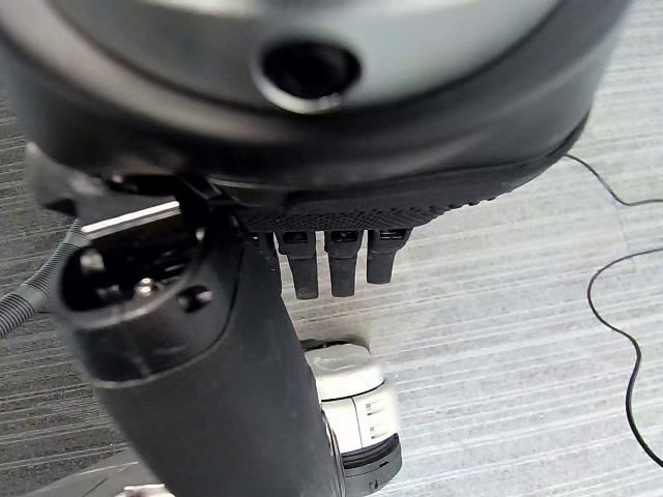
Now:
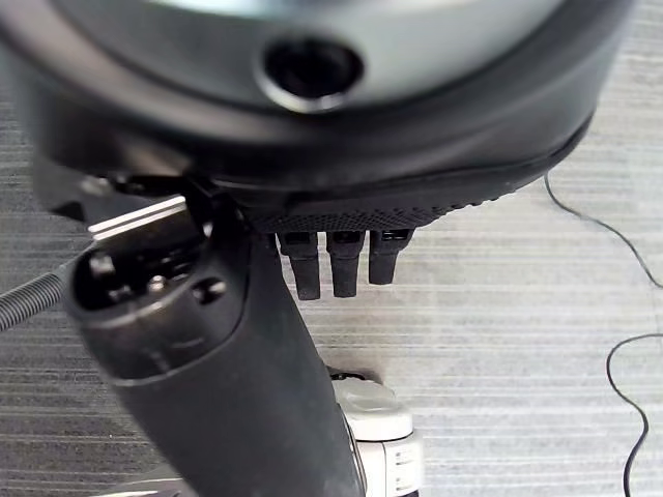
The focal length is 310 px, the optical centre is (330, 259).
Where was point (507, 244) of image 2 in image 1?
hidden
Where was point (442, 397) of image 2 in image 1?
[428, 347]
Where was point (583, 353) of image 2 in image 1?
[558, 282]
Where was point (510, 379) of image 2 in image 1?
[490, 319]
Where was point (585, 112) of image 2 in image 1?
on the gripper
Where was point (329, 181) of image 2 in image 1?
on the gripper
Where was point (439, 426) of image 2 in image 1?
[429, 375]
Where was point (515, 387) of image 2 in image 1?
[496, 326]
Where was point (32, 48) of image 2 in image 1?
on the gripper
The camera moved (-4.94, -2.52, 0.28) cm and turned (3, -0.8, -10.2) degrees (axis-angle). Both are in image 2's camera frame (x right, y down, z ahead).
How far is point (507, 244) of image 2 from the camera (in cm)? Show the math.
Match in image 1: hidden, so can't triangulate
Depth by eye ≈ 63.1 cm
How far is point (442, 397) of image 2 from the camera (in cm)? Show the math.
Match in image 1: (428, 347)
Lens distortion: small
Corrected for the turn = (428, 347) rotated by (-3, 0.8, 10.2) degrees = (416, 382)
Disparity in x = 416 - 442 = -26 px
Pixels from centre = 416 - 330 = 86 px
Depth = (focal length · move right - pixels from centre · move ahead) / disparity = (310 · (-4.94) - 86 · 0.28) / (-26) = (-1531.4 - 24.08) / (-26) = -1555.48 / (-26) = 59.8 cm
